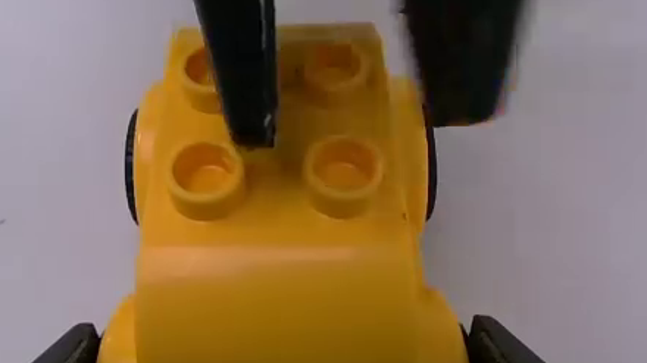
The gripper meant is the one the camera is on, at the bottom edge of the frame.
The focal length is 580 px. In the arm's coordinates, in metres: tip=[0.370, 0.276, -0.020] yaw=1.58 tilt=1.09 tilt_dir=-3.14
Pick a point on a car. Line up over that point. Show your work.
Car: at (277, 316)
Spot straight below the gripper: (286, 356)
Offset right in the image ≈ -0.001 m
Offset up in the image ≈ -0.003 m
Image right, in the arm's axes = (cos(yaw), sin(yaw)) = (cos(1.58), sin(1.58)) = (-0.009, 1.000)
Image up, in the arm's axes = (-sin(yaw), cos(yaw)) = (-1.000, -0.009)
Move = offset right × image right + offset up × image up = -0.001 × (-0.009, 1.000) + (-0.003) × (-1.000, -0.009) = (0.003, -0.001) m
New position = tip + move = (0.370, 0.276) + (0.003, -0.001) = (0.373, 0.275) m
Length of the move = √(0.003² + (-0.001)²) = 0.003 m
Lined up before moving (within 0.02 m)? 0.003 < 0.02, so yes
